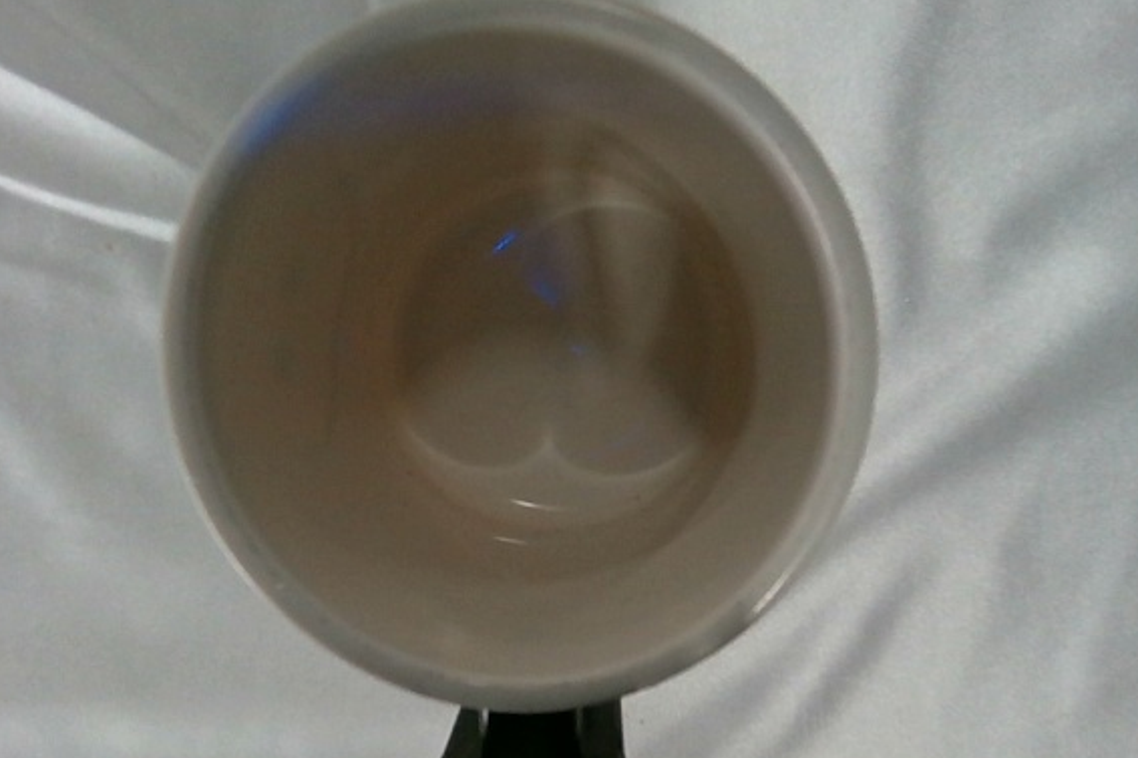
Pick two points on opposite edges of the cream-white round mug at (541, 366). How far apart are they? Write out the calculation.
Actual size ≈ 10.3 cm
Edge pixels: (267, 92), (773, 599)
Apparent size = sqrt((773 - 267)^2 + (599 - 92)^2) = 716 px
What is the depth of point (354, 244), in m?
0.151
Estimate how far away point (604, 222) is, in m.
0.179
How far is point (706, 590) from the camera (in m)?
0.121
